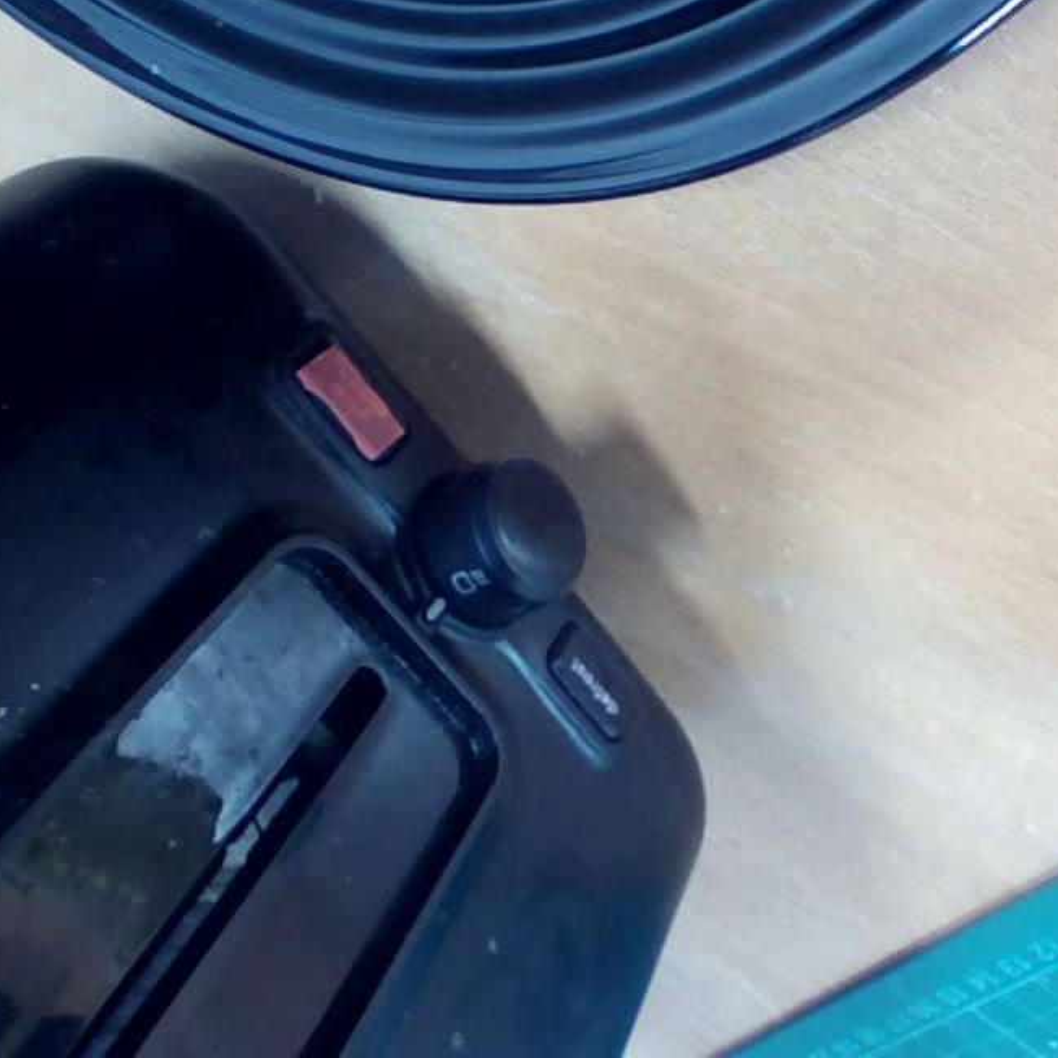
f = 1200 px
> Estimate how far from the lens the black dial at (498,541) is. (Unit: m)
Roughly 0.239 m.
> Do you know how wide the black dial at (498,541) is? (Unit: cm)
Roughly 3.8 cm.
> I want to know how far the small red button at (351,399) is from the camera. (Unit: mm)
Roughly 244 mm.
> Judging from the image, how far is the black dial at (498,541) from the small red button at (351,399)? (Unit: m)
Roughly 0.042 m.
